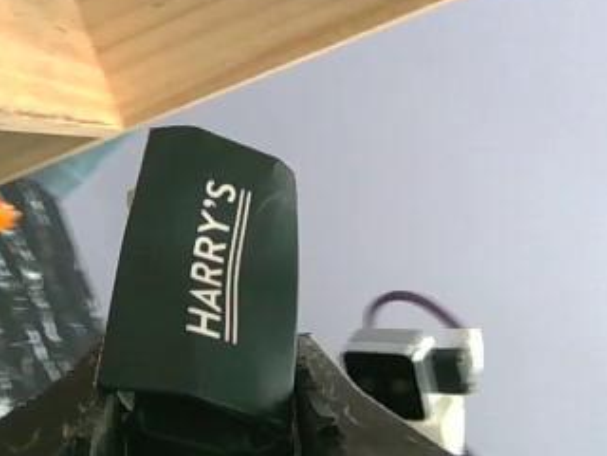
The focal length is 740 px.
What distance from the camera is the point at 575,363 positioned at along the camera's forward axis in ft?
2.719

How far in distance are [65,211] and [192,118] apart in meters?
0.175

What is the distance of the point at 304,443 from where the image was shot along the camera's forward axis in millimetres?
113

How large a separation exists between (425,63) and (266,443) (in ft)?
2.391

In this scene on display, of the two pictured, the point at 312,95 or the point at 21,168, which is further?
the point at 312,95

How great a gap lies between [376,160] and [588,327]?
0.951 feet

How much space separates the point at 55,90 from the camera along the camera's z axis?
1.080 feet

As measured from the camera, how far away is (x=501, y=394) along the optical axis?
84.1 centimetres

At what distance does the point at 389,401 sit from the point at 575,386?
20.74 inches

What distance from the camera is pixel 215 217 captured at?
0.118 m

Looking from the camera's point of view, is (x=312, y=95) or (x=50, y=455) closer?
(x=50, y=455)

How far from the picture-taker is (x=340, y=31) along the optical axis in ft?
1.275

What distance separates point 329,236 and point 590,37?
33.3 cm

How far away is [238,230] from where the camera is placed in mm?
119

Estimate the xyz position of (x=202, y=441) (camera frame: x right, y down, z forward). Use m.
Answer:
(-0.015, 0.031, 0.107)

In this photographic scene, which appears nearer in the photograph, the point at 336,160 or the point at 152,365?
the point at 152,365

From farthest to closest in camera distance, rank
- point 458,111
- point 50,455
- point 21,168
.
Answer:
1. point 458,111
2. point 21,168
3. point 50,455

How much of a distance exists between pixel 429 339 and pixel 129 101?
204 mm

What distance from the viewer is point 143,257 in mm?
111

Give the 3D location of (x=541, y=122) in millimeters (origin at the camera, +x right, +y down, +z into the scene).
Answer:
(244, -108, 796)

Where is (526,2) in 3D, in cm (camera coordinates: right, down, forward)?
(22.3, -22.7, 78.0)

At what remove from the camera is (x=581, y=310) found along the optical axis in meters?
0.820

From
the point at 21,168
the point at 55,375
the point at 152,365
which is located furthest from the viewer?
the point at 55,375
